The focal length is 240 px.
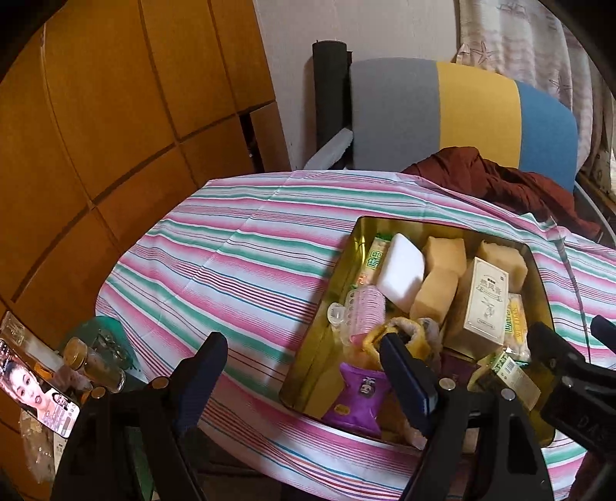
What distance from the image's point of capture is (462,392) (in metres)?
0.062

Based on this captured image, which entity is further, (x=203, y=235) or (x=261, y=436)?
(x=203, y=235)

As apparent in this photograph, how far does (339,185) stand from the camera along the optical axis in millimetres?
497

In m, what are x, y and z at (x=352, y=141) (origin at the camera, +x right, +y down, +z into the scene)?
(0.215, -0.558, 0.911)

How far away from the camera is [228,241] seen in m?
0.431

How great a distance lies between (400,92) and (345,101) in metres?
0.271

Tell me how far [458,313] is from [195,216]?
0.571m

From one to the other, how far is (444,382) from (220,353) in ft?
0.311

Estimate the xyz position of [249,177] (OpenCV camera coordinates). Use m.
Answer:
(-0.154, -0.268, 0.637)

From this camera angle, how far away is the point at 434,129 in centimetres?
71.4

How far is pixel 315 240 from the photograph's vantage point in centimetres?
38.9

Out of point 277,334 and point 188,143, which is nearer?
point 277,334

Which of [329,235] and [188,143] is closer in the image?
[329,235]

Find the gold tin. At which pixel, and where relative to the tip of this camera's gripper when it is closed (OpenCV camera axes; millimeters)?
(331, 347), offset (32, 52, 122)

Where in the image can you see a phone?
(39, 393)

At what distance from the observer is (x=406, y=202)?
1.349 ft

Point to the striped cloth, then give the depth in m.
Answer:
(231,261), 0.387 m

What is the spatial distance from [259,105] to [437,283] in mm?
1229

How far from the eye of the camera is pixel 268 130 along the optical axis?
1123 millimetres

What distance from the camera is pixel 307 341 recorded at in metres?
0.215

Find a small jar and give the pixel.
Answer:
(92, 362)
